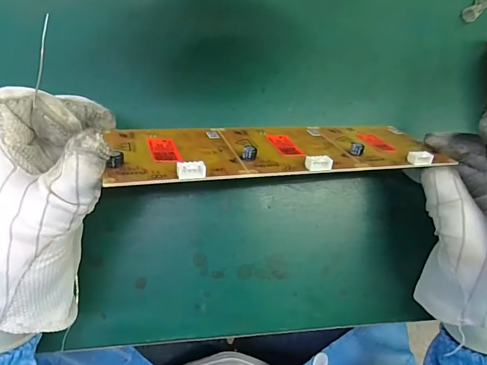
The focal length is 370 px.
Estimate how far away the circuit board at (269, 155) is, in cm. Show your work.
Endpoints: (110, 157), (426, 148)
Real size ~ 19.2 cm
Apparent size = sqrt((426 - 110)**2 + (157 - 148)**2) = 316 px
Distance from the camera = focal length * real size / apparent size = 370 * 19.2 / 316 = 22.5 cm
